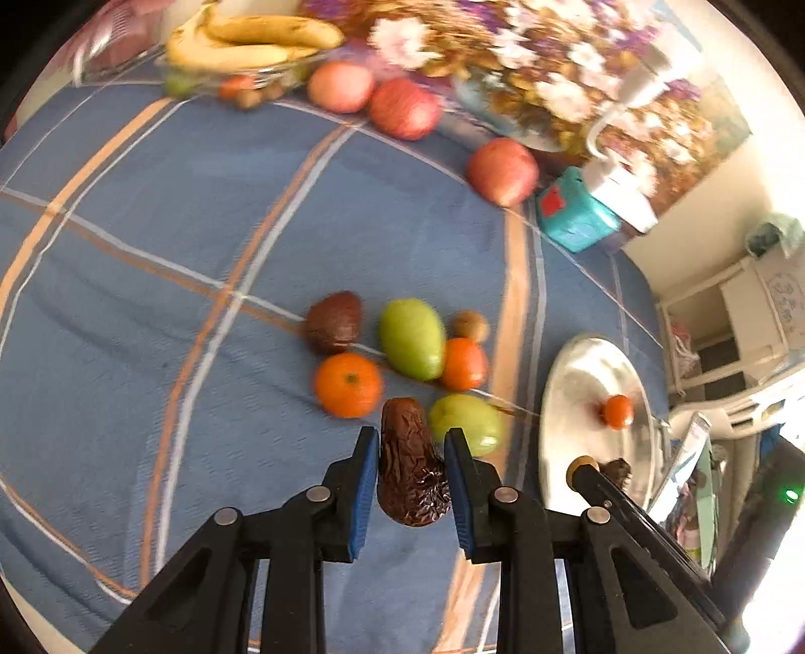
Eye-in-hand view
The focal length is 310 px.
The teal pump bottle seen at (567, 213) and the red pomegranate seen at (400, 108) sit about 223 mm from each other.
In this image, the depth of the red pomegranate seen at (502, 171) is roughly 265 mm.
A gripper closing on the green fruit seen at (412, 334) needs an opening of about 41 mm.
